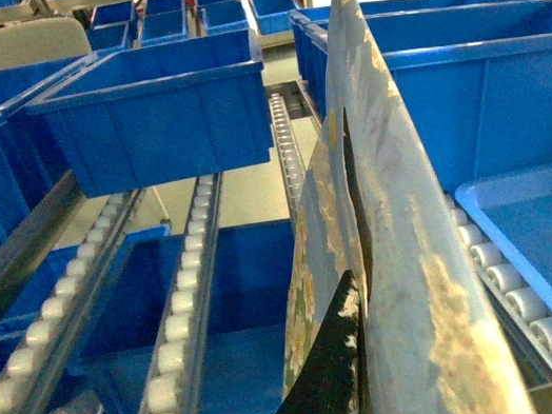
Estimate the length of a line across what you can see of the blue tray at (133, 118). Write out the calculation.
Actual span ≈ 31.4 cm
Endpoints: (54, 135), (264, 92)
Span in pixels = √((264 − 54)² + (135 − 92)²) = 214 px
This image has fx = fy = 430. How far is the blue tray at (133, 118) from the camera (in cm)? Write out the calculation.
Distance = focal length × actual span ÷ span in pixels = 430 × 31.4 ÷ 214 = 63.1 cm
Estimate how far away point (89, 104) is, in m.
0.610
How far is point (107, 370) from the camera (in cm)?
68.2
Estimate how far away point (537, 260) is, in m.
0.404
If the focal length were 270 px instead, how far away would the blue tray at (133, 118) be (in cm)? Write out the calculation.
Distance = focal length × actual span ÷ span in pixels = 270 × 31.4 ÷ 214 = 39.6 cm
